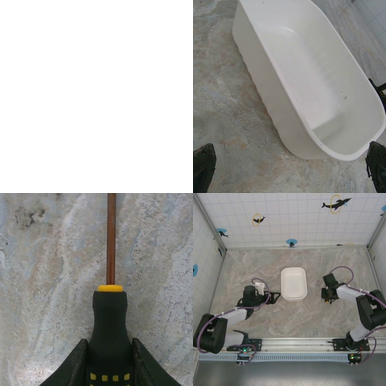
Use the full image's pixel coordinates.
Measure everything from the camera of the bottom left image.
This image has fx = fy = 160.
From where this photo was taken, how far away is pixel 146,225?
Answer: 91 mm
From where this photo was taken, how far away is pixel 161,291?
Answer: 92 mm
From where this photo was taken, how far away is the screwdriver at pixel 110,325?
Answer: 79 mm
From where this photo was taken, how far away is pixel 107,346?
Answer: 77 mm
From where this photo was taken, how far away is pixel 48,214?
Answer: 99 mm
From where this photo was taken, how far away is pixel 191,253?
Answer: 88 mm
